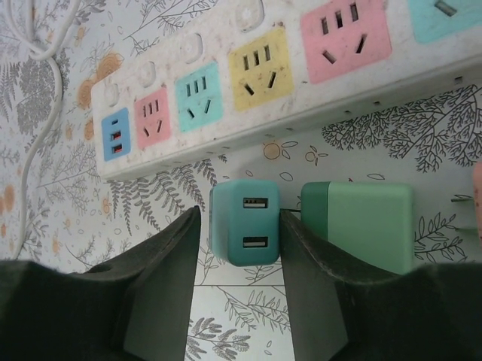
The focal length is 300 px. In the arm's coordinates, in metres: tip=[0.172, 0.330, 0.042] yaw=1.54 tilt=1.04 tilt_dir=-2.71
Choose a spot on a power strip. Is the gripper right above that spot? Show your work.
Power strip: pixel (225, 128)
Spot straight below the gripper: (239, 217)
Offset right in the picture ≈ -0.010 m
Offset up in the picture ≈ 0.047 m
Picture right, in the arm's axes = (cos(yaw), sin(yaw)) = (cos(1.54), sin(1.54)) = (0.031, 1.000)
Picture up, in the arm's axes = (-sin(yaw), cos(yaw)) = (-1.000, 0.031)
Move = offset right × picture right + offset up × picture up = -0.010 × (0.031, 1.000) + 0.047 × (-1.000, 0.031) = (-0.047, -0.009) m
New position = tip + move = (0.172, 0.330) + (-0.047, -0.009) = (0.125, 0.321) m
Distance to move = √((-0.047)² + (-0.009)²) = 0.048 m
Lined up (within 0.02 m)? 0.048 ≥ 0.02, so no
